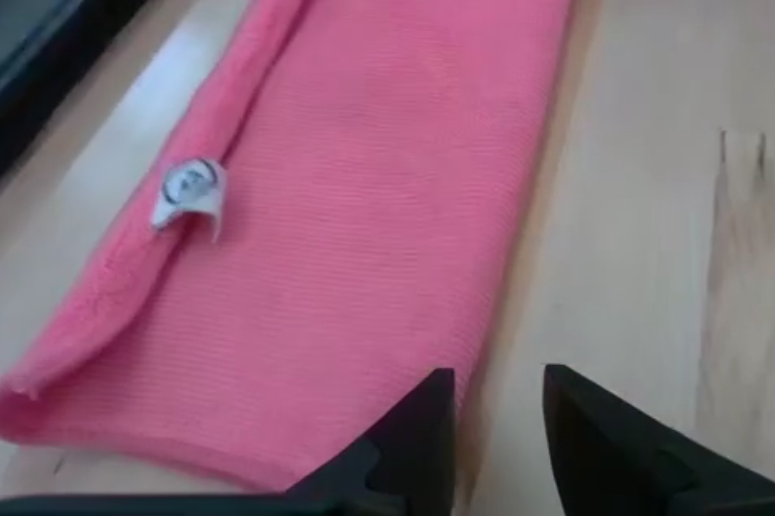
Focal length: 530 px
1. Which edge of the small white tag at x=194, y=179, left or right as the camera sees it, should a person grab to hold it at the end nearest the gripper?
right
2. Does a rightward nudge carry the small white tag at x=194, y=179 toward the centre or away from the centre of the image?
toward the centre
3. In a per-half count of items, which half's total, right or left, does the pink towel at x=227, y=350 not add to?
right
